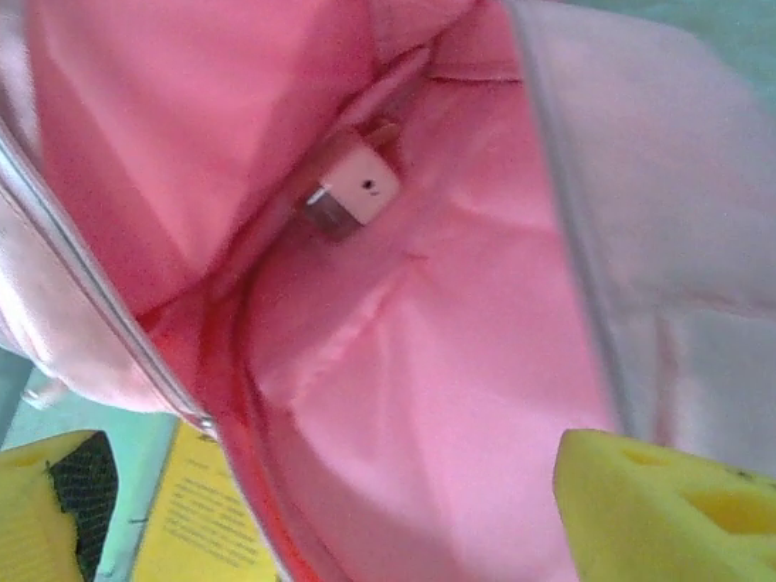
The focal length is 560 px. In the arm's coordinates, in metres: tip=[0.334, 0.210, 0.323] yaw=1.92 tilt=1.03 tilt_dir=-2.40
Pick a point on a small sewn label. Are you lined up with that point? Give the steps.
Small sewn label: pixel (352, 185)
Spot straight below the gripper: (580, 498)
Error right in the image ~ -0.115 m
Error up in the image ~ 0.209 m
Image right, in the arm's axes = (cos(yaw), sin(yaw)) = (cos(1.92), sin(1.92)) = (-0.342, 0.940)
Image up, in the arm's axes = (-sin(yaw), cos(yaw)) = (-0.940, -0.342)
Move = error right * image right + error up * image up = -0.115 * (-0.342, 0.940) + 0.209 * (-0.940, -0.342) = (-0.157, -0.180) m
Target = tip + move = (0.334, 0.210) + (-0.157, -0.180) = (0.177, 0.030) m
Length of the move = sqrt((-0.157)**2 + (-0.180)**2) = 0.239 m
Lined up (within 0.02 m)? 0.239 >= 0.02, so no
